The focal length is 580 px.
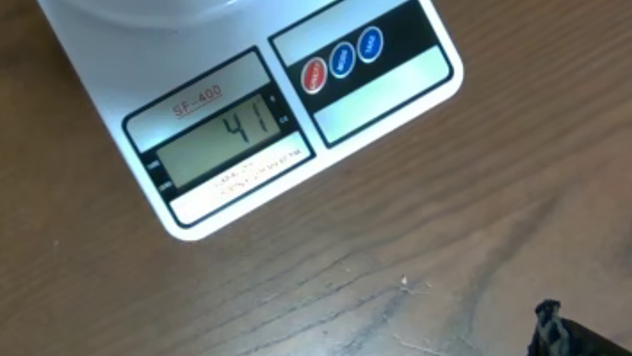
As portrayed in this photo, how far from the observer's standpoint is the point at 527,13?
11.24 inches

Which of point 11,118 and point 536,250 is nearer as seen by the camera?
point 11,118

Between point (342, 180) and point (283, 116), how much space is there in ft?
0.142

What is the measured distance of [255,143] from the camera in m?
0.250

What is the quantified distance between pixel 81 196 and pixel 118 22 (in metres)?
0.083

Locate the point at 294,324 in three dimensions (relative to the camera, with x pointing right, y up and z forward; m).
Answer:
(-0.011, -0.066, 0.267)

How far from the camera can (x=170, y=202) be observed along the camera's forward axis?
244 millimetres

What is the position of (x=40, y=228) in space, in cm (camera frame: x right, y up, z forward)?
(-12.6, -2.3, 25.3)

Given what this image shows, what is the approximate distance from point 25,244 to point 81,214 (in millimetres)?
28

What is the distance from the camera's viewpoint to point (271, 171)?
0.826ft

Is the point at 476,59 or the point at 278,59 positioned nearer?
the point at 278,59

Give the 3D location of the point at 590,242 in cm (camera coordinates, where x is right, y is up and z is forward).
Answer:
(12.7, -3.0, 28.6)

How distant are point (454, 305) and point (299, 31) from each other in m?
0.143

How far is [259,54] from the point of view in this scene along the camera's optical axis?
24.7 cm

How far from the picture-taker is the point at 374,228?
273 mm

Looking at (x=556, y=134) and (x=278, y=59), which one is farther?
(x=556, y=134)

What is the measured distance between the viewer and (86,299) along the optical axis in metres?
0.255

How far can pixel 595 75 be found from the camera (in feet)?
0.948

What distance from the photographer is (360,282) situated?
0.271 m

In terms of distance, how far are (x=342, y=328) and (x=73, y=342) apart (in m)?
0.122

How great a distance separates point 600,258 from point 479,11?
0.425 feet
